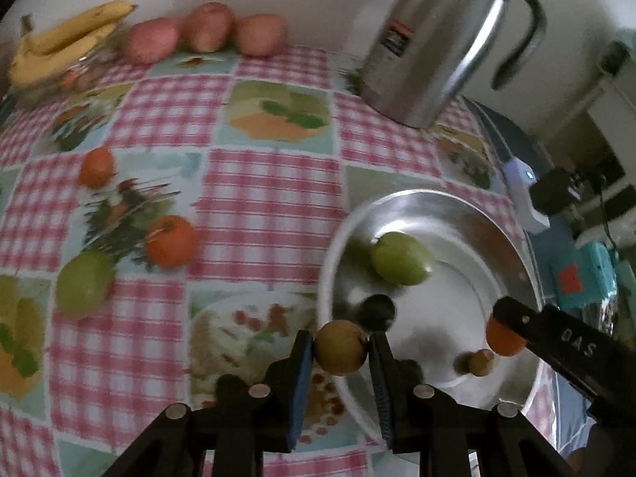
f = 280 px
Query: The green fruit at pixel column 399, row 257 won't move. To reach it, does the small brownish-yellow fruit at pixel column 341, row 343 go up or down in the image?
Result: Up
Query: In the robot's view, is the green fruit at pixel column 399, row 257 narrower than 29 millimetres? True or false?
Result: False
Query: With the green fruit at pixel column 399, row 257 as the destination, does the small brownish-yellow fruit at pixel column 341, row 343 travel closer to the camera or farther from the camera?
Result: Farther
